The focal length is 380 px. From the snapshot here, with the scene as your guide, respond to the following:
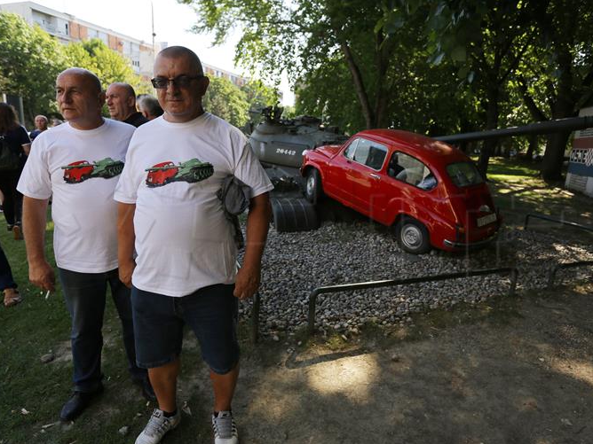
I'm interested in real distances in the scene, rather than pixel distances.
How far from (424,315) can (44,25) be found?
66.8 m

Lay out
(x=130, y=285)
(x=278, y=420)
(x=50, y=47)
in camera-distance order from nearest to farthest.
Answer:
(x=130, y=285) → (x=278, y=420) → (x=50, y=47)

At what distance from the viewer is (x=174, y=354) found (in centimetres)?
241

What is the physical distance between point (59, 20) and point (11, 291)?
65.2m

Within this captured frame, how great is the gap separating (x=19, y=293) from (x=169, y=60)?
4074mm

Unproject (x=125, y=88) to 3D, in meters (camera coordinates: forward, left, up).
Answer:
(3.72, 1.63, 1.28)

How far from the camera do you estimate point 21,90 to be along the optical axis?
31461mm

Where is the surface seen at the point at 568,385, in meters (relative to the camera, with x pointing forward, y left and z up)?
(3.21, -2.35, -1.42)

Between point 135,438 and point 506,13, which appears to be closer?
point 135,438

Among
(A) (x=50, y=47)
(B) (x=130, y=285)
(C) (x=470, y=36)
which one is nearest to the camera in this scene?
(B) (x=130, y=285)

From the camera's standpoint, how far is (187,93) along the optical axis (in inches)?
80.5

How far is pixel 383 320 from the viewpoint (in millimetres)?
4309

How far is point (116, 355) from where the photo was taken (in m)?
3.58

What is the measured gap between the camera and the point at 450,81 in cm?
1460

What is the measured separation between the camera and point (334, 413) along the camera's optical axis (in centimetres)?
286

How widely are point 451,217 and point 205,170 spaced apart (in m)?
4.71

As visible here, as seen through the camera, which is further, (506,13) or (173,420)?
(506,13)

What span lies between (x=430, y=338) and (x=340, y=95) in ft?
48.6

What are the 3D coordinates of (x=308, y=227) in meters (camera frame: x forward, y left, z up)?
(7.59, -0.25, -0.11)

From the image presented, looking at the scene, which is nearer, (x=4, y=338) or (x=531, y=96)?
(x=4, y=338)

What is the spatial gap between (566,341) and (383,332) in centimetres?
192

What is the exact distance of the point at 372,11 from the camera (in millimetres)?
9610

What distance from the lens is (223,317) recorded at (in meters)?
2.22
